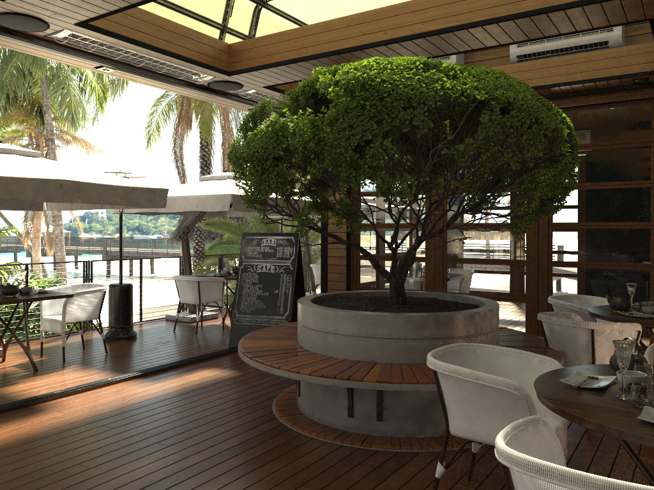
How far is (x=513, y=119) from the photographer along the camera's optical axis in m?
3.33

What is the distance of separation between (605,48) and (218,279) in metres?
5.52

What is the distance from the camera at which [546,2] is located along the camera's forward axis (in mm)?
4003

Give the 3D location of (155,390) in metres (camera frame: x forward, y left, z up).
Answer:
(5.02, 1.52, -1.38)

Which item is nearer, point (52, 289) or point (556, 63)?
point (556, 63)

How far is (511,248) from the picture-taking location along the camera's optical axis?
6922mm

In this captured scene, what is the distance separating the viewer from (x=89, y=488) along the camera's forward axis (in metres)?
3.10

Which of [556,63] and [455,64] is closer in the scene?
[455,64]

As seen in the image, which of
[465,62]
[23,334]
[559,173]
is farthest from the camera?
[23,334]

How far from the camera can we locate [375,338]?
12.7 feet

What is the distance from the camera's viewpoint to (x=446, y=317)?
3.87 metres

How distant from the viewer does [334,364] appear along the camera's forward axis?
379cm

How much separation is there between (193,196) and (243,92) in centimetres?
167

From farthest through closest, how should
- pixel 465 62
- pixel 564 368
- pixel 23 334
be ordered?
pixel 23 334, pixel 465 62, pixel 564 368

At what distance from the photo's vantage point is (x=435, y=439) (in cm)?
381

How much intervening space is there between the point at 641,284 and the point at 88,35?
5966 millimetres

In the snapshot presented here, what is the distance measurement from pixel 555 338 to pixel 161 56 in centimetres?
407

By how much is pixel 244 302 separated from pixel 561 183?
4264 millimetres

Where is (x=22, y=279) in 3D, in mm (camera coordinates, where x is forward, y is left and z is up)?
(6027, 3246, -486)

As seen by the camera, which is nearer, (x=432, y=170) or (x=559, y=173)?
(x=559, y=173)

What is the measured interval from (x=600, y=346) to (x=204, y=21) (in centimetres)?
447

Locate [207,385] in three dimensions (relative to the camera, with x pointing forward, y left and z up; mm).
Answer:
(5166, 1087, -1383)

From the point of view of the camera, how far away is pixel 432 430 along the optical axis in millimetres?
3850
